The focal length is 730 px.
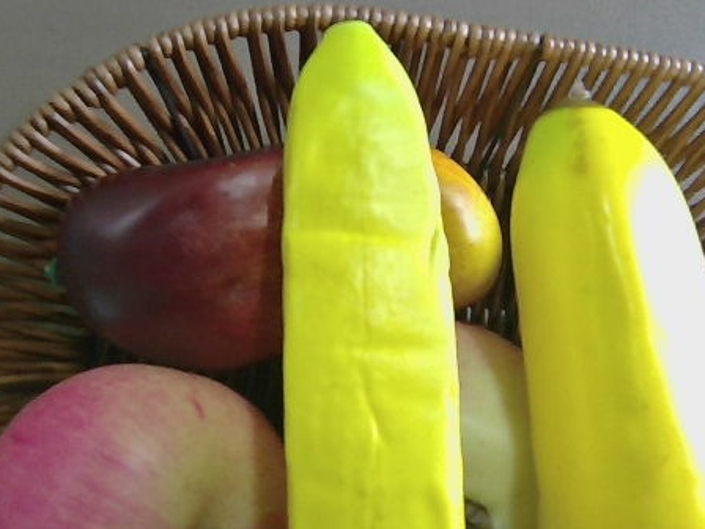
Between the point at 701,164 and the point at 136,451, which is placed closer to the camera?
the point at 136,451

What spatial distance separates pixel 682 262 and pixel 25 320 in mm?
174

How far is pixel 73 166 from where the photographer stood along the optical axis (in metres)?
0.197

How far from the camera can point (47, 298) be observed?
0.696ft

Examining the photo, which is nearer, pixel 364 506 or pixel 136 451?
pixel 364 506

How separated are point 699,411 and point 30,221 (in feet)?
0.570

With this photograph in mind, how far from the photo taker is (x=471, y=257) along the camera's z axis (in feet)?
0.608

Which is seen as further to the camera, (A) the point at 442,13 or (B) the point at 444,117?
(A) the point at 442,13

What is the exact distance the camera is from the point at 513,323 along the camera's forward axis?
0.199 meters

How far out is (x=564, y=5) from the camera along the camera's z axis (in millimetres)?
250

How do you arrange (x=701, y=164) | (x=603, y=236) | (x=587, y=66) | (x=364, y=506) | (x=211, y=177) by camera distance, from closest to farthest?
(x=364, y=506) → (x=603, y=236) → (x=211, y=177) → (x=587, y=66) → (x=701, y=164)

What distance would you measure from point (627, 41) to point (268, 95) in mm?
128

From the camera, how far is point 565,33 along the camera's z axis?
250 millimetres

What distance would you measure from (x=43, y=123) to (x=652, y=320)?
15.3 cm

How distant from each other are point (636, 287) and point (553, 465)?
40mm

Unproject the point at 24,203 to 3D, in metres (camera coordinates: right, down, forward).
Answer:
(-0.090, -0.017, 0.196)

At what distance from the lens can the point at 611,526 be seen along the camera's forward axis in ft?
0.474

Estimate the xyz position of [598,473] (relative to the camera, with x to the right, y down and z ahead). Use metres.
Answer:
(0.048, 0.041, 0.147)

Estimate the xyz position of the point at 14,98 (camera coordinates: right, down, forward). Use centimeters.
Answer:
(-10.9, -5.4, 22.8)

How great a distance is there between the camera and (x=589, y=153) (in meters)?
0.160

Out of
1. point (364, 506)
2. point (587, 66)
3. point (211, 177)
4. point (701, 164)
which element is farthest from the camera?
point (701, 164)

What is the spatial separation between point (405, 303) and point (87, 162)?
11.3 centimetres

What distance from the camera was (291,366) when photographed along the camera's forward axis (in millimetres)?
142
